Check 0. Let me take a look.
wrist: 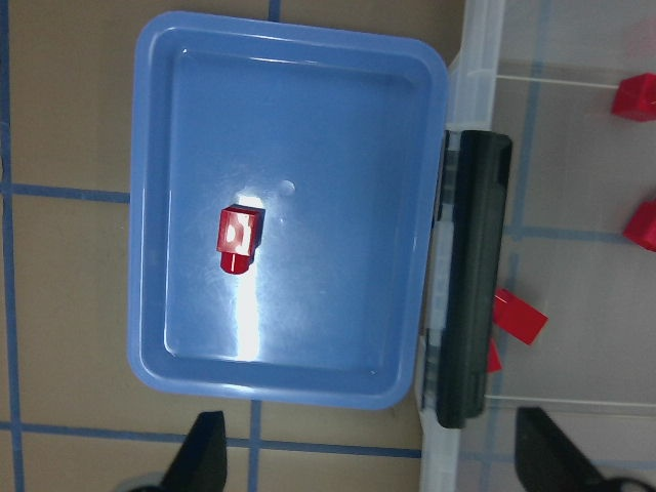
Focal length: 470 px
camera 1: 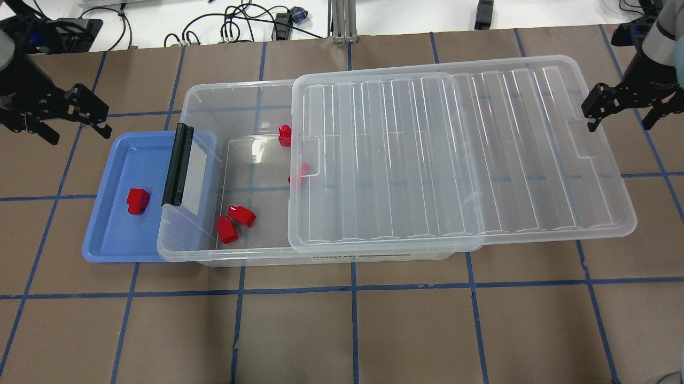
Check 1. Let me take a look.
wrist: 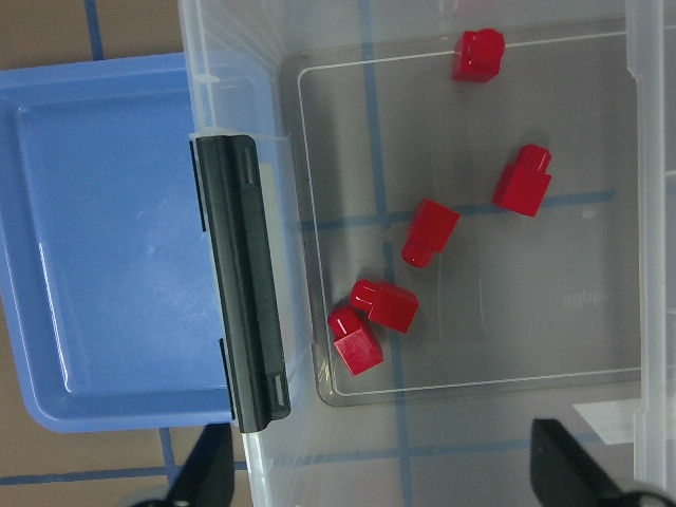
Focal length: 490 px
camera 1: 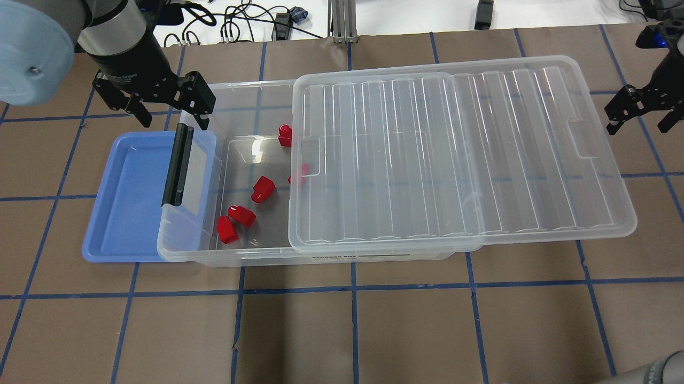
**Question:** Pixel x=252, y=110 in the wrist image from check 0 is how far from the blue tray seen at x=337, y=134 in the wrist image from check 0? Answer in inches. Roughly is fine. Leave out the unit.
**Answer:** 3

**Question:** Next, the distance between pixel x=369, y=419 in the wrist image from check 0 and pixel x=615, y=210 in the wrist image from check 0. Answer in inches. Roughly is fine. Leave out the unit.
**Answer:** 12

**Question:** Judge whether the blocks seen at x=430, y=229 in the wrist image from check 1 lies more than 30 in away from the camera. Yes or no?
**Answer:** no

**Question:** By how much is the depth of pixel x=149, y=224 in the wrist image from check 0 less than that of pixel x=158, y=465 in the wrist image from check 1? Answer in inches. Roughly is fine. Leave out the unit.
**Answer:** 4

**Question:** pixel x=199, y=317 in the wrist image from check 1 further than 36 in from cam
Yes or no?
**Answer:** no

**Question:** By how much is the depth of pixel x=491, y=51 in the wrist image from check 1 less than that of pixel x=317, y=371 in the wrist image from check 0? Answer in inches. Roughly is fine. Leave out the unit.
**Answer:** 3

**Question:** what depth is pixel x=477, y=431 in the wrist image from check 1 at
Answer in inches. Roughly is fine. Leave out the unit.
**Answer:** 19

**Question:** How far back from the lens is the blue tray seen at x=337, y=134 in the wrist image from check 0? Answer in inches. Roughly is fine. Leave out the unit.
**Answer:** 16

